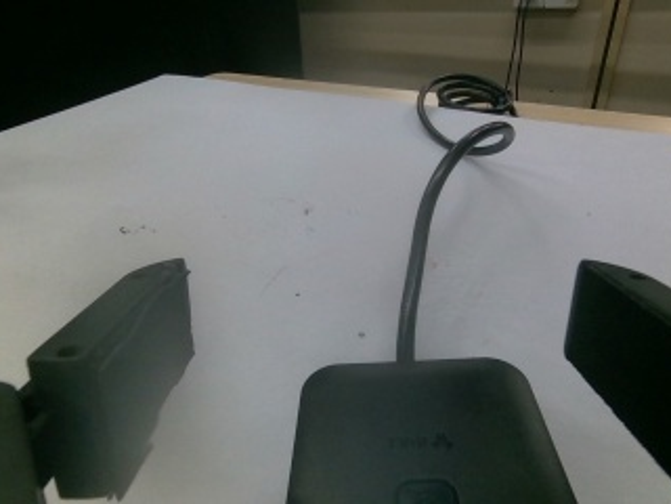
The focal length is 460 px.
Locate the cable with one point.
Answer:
(414,261)

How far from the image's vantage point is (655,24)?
3.874 feet

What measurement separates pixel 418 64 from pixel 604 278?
163.4 cm

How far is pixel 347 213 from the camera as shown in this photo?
1.003 ft

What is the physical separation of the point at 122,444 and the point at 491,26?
1.58 metres

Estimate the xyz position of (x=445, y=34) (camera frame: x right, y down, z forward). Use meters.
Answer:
(0.356, -0.702, 1.466)

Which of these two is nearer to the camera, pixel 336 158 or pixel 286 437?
pixel 286 437

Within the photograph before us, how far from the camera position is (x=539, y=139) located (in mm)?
368

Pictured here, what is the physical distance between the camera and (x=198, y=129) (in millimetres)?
470

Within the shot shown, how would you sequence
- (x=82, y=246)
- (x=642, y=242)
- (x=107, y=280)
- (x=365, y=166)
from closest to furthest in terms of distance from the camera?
(x=642, y=242) → (x=107, y=280) → (x=82, y=246) → (x=365, y=166)

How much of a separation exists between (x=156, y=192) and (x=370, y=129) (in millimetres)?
196

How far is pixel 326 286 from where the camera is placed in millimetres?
248

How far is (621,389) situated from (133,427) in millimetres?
85

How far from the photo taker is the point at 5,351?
0.758ft

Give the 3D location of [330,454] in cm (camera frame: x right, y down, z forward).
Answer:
(-0.1, 4.7, 10.6)

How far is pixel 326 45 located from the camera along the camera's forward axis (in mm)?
1715

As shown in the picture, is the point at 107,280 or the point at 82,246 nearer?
the point at 107,280

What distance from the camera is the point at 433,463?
0.10m
